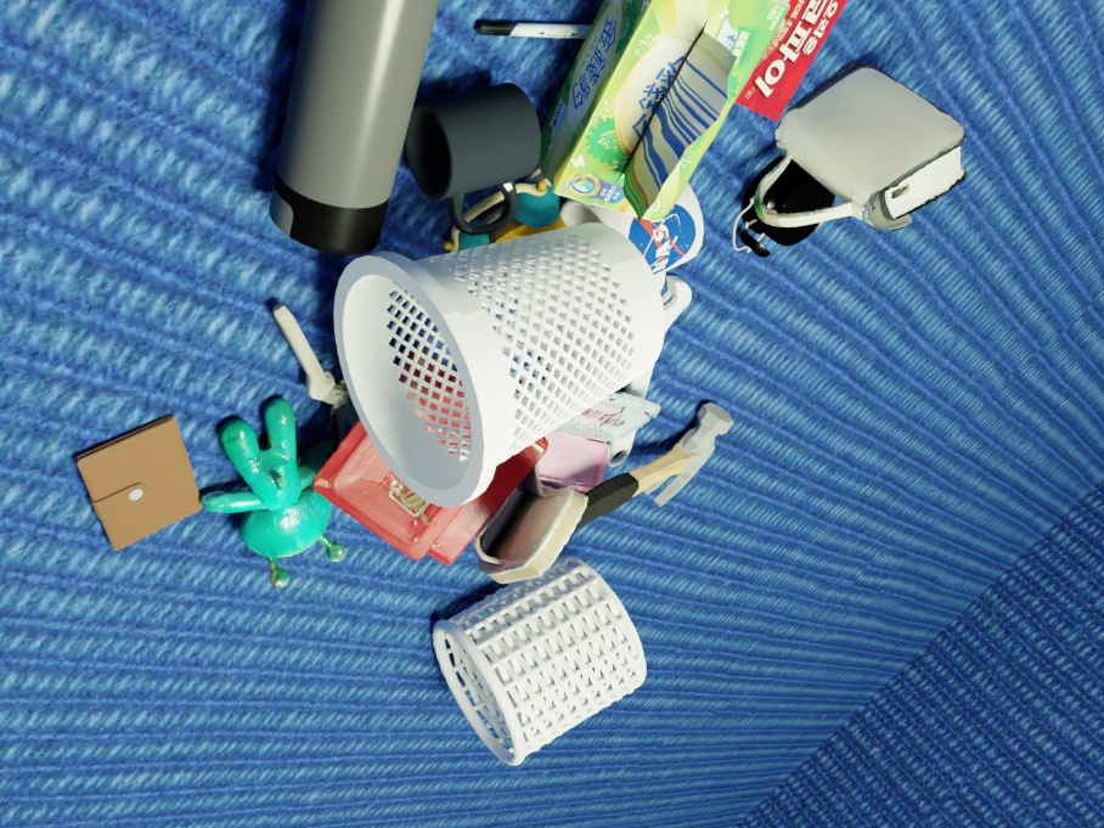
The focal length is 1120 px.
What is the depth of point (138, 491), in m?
0.928
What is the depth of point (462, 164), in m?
0.800
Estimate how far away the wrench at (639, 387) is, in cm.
121.8
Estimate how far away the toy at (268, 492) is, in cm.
99.8
